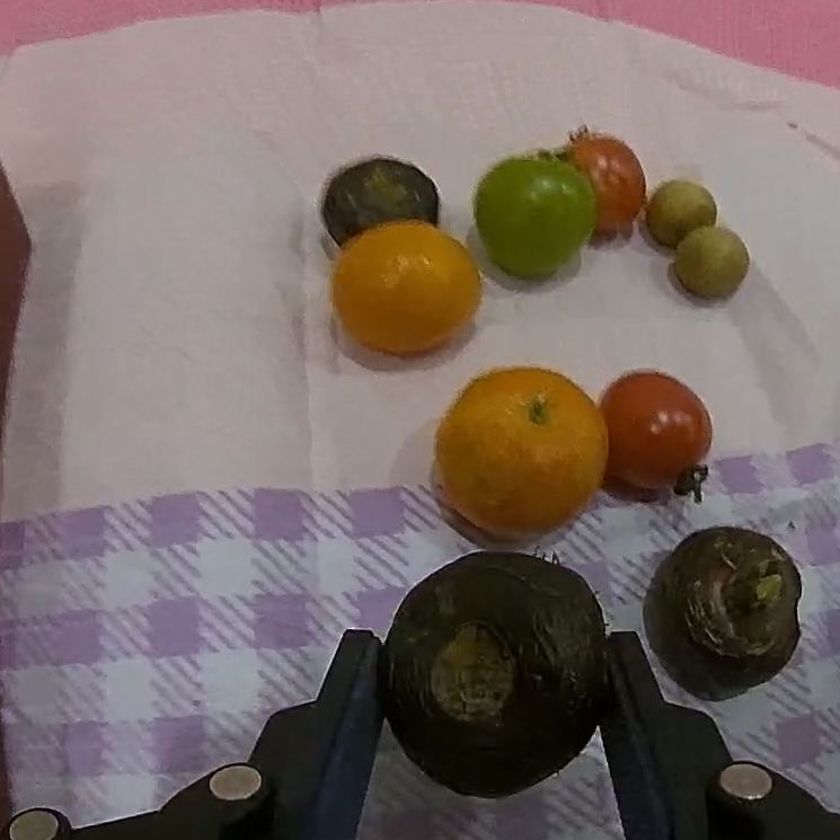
Along the viewing direction, how far away is the green tomato (mm)? Answer: 187 mm
What is the true 3D distance from the dark round fruit @ (493,655) to the green tomato @ (537,203) (mm)? Answer: 133 mm
Edge to edge, how wide is the dark round fruit @ (493,655) (mm)? Answer: 36 mm
What's the distance from my viewpoint to the dark round fruit @ (493,655) (mm)? Answer: 106 mm
